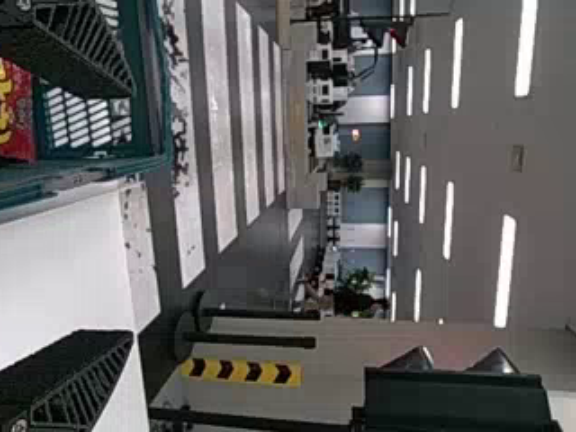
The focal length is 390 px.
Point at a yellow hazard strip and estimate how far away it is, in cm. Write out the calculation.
Position in the image: (272, 373)
Endpoints: (182, 370), (301, 375)
Span in the image = √((301 − 182)² + (375 − 370)²) = 119 px
True span ≈ 76.9 cm
Depth = focal length × true span ÷ span in the image = 390 × 76.9 ÷ 119 = 252.0 cm
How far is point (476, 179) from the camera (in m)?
4.897
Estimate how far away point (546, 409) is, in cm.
152.1
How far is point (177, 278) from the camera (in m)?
2.506
